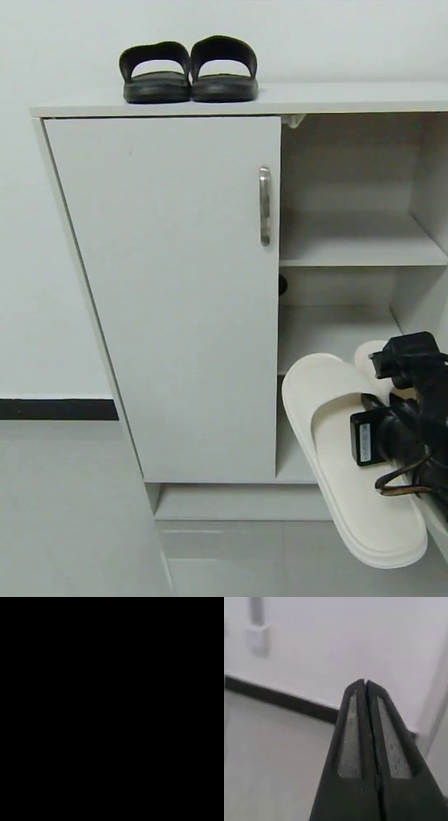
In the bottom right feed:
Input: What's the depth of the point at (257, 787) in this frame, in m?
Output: Approx. 0.709 meters.
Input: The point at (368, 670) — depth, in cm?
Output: Approx. 73.7 centimeters.
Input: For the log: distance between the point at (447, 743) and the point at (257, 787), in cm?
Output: Approx. 45.8 centimeters.
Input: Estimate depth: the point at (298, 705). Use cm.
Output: Approx. 86.8 centimeters.
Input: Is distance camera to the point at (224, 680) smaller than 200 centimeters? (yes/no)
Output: Yes.
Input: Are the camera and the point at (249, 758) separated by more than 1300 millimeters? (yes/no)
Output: No.
